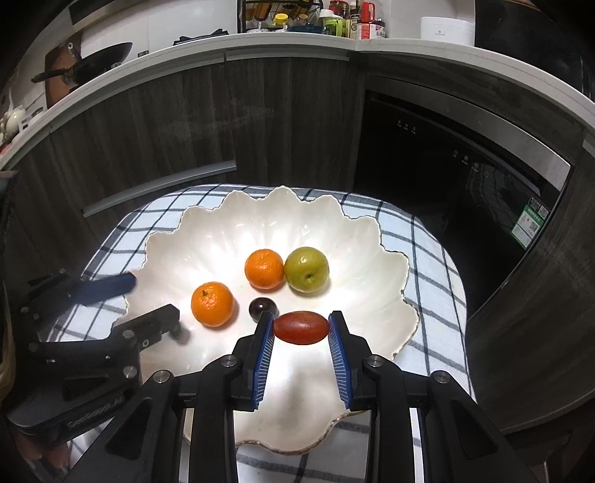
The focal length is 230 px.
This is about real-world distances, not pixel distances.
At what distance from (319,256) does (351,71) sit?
2.105ft

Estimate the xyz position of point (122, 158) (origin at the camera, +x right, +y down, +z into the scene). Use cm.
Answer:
(-52.1, -28.8, 47.2)

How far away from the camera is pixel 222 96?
18.77 inches

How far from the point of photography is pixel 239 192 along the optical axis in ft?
0.924

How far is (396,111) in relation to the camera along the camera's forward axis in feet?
1.516

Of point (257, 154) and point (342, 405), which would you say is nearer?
point (342, 405)

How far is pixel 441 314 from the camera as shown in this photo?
22.7 centimetres

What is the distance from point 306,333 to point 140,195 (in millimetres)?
728

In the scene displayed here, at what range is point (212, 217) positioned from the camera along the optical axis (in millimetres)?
275

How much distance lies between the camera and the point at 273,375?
18.7 centimetres

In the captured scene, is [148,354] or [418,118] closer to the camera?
[148,354]

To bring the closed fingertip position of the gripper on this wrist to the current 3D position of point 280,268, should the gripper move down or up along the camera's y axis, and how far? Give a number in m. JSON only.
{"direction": "up", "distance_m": 0.024}

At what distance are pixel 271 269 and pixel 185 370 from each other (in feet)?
0.445

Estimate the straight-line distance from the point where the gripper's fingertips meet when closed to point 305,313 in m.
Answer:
0.015

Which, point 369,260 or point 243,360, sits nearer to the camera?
point 243,360

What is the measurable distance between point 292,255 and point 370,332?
109 mm

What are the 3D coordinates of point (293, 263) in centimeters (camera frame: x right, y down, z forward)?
(-0.7, 0.8, 23.0)

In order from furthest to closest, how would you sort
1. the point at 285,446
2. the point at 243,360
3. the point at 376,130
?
the point at 376,130 → the point at 285,446 → the point at 243,360

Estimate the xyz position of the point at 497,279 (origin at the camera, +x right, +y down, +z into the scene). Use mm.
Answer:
(381, 45, 322)

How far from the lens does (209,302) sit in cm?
20.2

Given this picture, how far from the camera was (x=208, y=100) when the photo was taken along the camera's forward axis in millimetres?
471

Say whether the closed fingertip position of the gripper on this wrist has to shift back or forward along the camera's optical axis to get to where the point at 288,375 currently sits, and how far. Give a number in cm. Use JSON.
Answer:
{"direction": "forward", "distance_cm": 5.7}

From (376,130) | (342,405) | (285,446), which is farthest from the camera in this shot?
(376,130)

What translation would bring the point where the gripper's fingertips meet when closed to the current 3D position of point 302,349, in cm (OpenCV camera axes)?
(0.1, 5.3, 7.6)

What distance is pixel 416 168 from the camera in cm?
47.8

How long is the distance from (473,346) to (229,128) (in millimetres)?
849

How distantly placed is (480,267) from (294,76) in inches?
26.12
